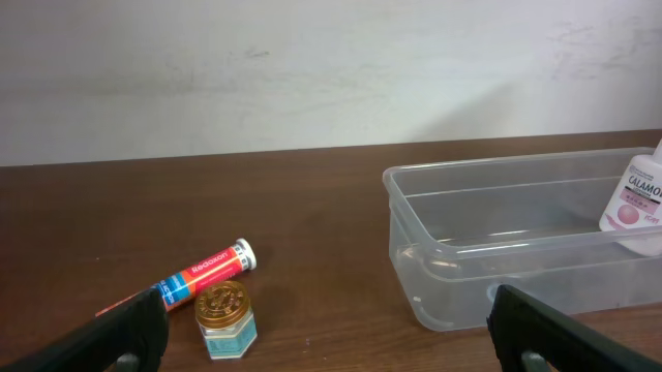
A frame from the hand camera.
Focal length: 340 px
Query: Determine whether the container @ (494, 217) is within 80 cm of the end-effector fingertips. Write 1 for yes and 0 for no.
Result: 1
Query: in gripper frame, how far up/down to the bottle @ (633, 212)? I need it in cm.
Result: 10.1 down
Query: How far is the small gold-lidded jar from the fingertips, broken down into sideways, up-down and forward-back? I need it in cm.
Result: 7.8 left; 11.7 down; 10.7 forward
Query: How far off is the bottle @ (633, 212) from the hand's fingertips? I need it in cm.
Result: 39.4
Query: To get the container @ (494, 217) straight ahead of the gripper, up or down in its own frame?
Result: down
